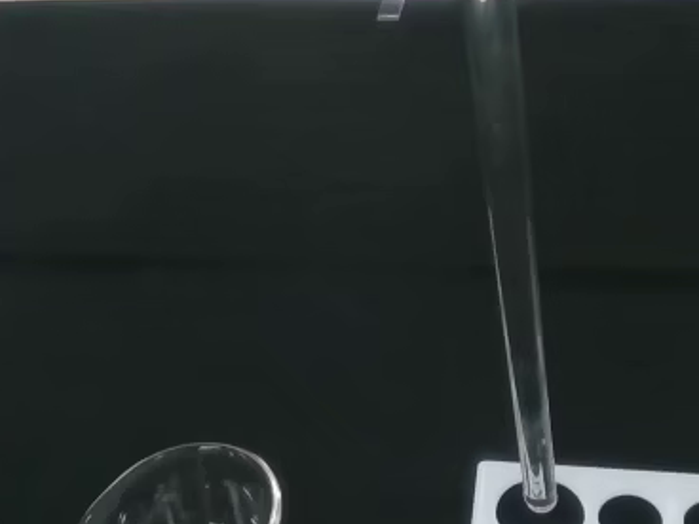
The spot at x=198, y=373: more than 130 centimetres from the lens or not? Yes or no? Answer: no
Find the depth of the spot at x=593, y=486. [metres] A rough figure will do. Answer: Around 0.42 metres.
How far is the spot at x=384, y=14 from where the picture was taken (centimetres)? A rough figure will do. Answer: It's roughly 89 centimetres from the lens.
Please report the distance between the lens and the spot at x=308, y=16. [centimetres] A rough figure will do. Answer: Its depth is about 90 centimetres.
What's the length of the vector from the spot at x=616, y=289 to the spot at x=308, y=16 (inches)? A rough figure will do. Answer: Estimated: 15 inches.
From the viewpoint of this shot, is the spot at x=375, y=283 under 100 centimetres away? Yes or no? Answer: yes
